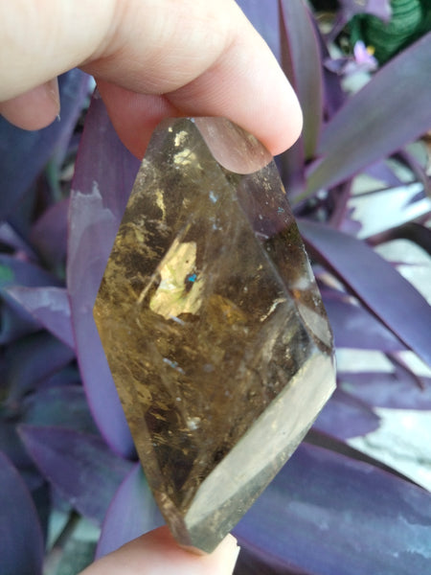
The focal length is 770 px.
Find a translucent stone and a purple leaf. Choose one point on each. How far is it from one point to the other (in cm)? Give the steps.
Translucent stone: at (213, 325), depth: about 13.1 cm
Purple leaf: at (93, 256), depth: about 16.9 cm
Offset in the image plane: about 2.9 cm
Depth offset = 16.9 - 13.1 = 3.8 cm
Straight-line distance = sqrt(offset in the image plane^2 + depth offset^2) = sqrt(2.9^2 + 3.8^2) = 4.8 cm
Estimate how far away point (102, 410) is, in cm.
18.1
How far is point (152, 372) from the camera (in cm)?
13.6
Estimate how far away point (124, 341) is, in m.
0.14
